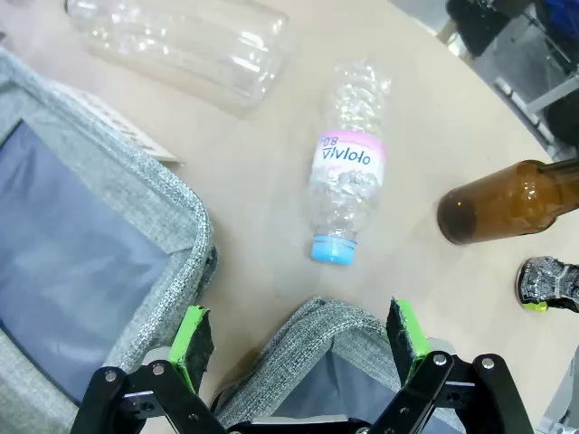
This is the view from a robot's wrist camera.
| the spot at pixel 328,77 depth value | 29 cm |
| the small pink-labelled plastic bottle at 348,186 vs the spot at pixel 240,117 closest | The small pink-labelled plastic bottle at 348,186 |
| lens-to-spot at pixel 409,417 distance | 8 cm |
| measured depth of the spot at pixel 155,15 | 28 cm |
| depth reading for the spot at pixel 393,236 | 28 cm |
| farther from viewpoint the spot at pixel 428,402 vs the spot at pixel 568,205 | The spot at pixel 568,205 |
